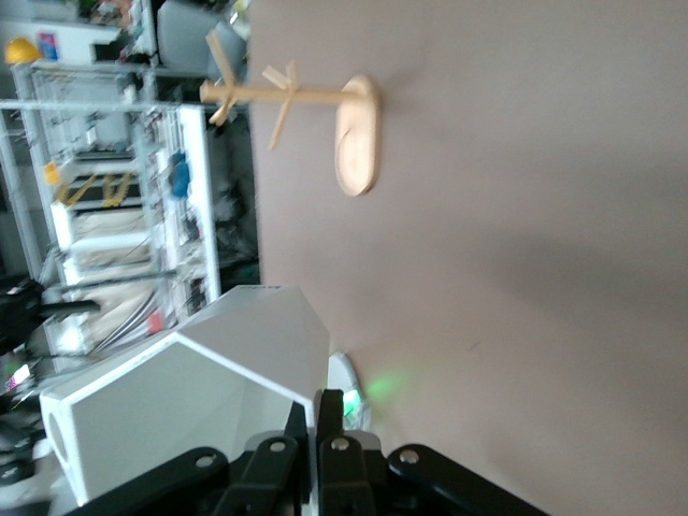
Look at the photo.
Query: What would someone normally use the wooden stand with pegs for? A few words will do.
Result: Hanging mugs or small items
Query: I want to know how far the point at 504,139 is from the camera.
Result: 53.4 cm
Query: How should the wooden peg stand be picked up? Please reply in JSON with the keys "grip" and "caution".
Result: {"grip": "Hold it by the central post", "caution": "Avoid catching or bending the pegs"}
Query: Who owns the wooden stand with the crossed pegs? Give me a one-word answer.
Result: Unknown
